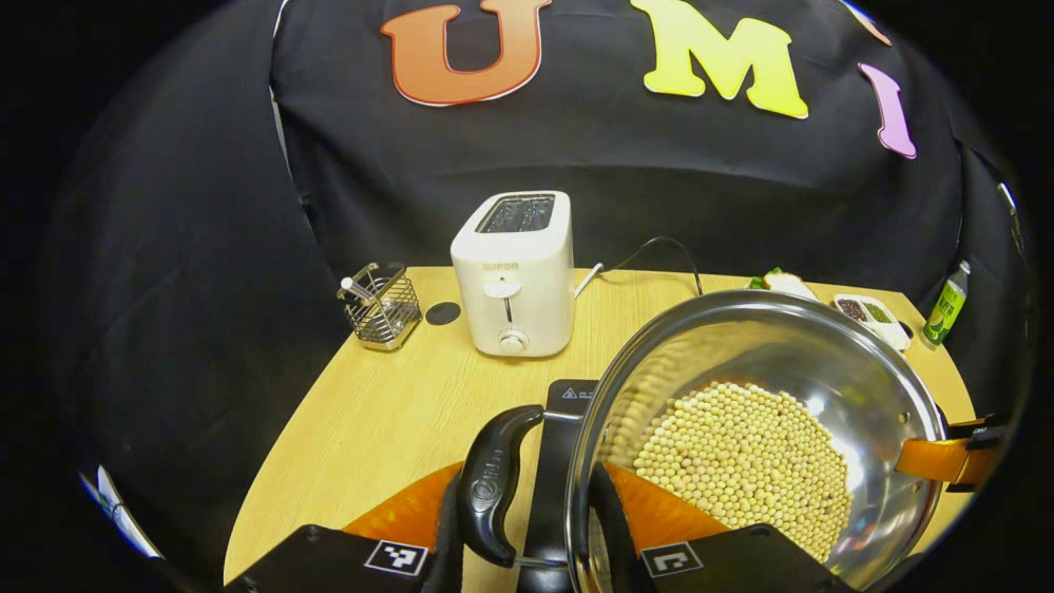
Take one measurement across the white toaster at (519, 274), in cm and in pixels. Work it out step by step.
Physical span: about 11.3 cm
Opposite edges: (457, 278), (572, 271)
Span in pixels = sqrt((572 - 457)^2 + (278 - 271)^2) = 115 px
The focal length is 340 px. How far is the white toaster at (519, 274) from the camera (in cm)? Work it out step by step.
Depth = focal length * physical span / span in pixels = 340 * 11.3 / 115 = 33.4 cm
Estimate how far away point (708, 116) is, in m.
0.413
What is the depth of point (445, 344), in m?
0.412
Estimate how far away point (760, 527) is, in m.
0.063
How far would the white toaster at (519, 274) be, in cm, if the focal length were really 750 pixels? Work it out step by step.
Depth = focal length * physical span / span in pixels = 750 * 11.3 / 115 = 73.7 cm
